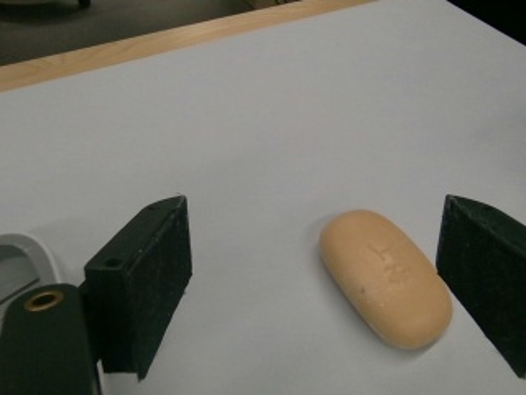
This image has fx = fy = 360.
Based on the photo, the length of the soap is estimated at ninety millimetres.
